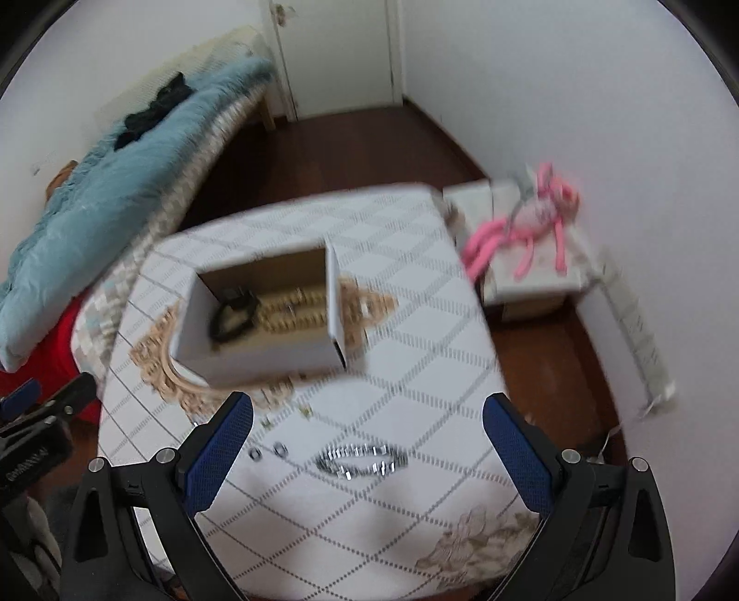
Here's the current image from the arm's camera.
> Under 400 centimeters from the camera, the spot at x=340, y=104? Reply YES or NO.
YES
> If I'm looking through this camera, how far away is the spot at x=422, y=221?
41 centimeters
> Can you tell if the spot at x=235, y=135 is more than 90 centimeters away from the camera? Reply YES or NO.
YES
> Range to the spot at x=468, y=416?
26 centimeters
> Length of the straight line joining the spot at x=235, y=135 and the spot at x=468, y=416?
245 centimeters
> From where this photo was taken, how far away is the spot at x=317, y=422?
27 centimeters
